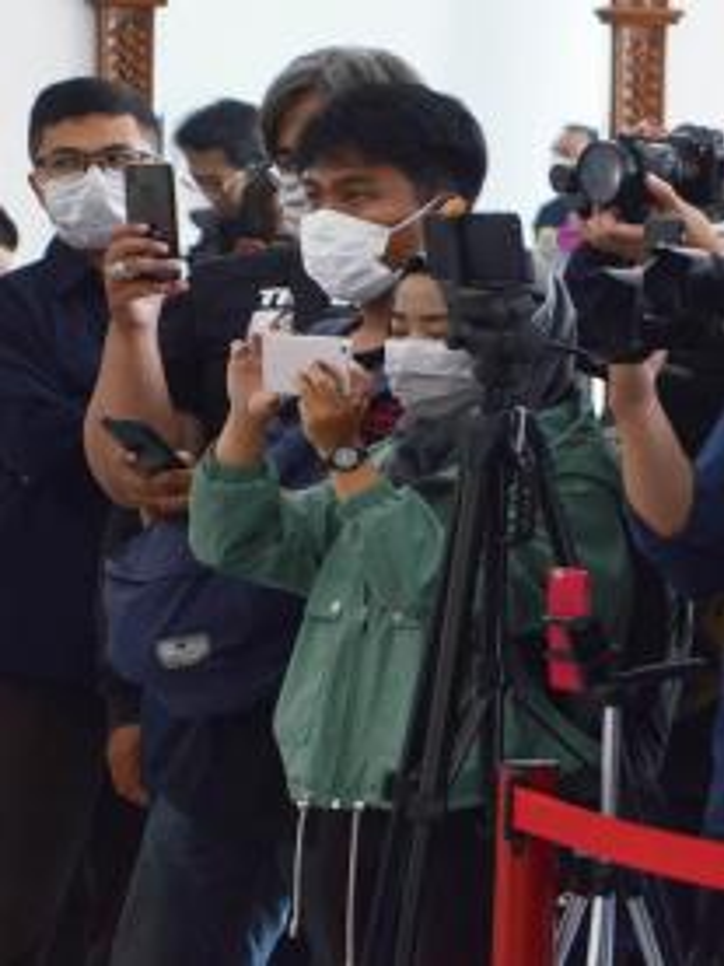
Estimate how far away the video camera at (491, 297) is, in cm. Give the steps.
Endpoints: (474, 212), (537, 407)
Real size: about 22.3 cm
Size in the image = sqrt((537 - 474)^2 + (407 - 212)^2) = 205 px
Focal length: about 6230 px
Distance from the camera = focal length * real size / size in the image = 6230 * 22.3 / 205 = 677.7 cm
